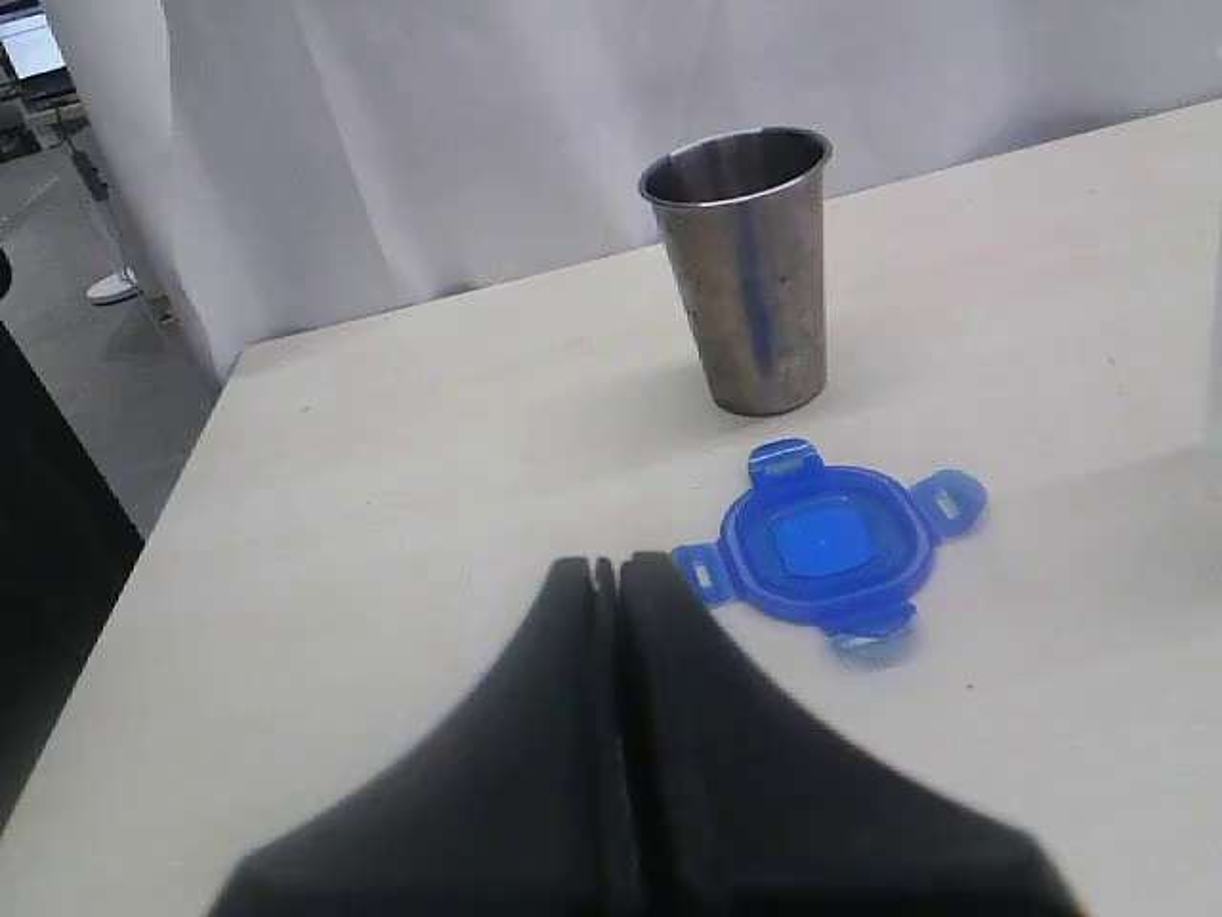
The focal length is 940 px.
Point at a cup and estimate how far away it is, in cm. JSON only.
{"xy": [736, 247], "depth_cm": 41.3}
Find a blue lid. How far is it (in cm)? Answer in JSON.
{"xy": [825, 545], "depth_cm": 38.0}
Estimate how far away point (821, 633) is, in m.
0.346
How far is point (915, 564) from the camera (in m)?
0.358
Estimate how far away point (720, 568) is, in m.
0.385
